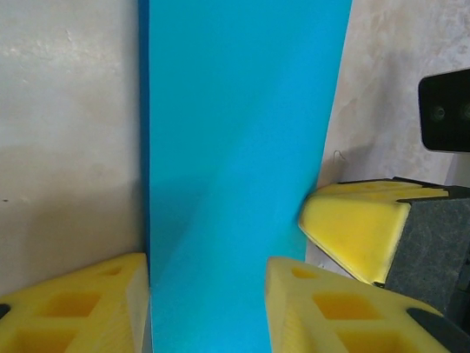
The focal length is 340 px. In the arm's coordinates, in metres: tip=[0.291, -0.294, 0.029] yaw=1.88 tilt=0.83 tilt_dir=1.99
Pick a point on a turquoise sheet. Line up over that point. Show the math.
Turquoise sheet: pixel (248, 13)
Going straight down, the gripper lands at: (176, 251)
Error right in the picture ~ 0.029 m
Error up in the picture ~ 0.066 m
Picture right, in the arm's axes = (cos(yaw), sin(yaw)) = (cos(1.88), sin(1.88)) = (-0.304, 0.953)
Picture up, in the arm's axes = (-sin(yaw), cos(yaw)) = (-0.953, -0.304)
Move = error right * picture right + error up * picture up = 0.029 * (-0.304, 0.953) + 0.066 * (-0.953, -0.304) = (-0.072, 0.008) m
Goal = tip + move = (0.291, -0.294) + (-0.072, 0.008) = (0.219, -0.286) m
Length of the move = sqrt((-0.072)**2 + 0.008**2) = 0.072 m
Already lined up (within 0.02 m)? 0.072 >= 0.02, so no
